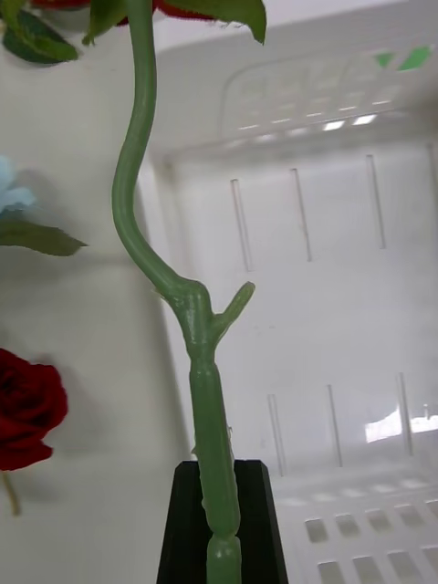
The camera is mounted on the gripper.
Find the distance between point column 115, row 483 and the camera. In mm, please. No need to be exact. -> Around 317 mm.
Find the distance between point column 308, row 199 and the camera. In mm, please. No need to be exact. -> Around 280 mm.
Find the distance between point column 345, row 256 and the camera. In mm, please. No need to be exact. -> Around 283 mm.
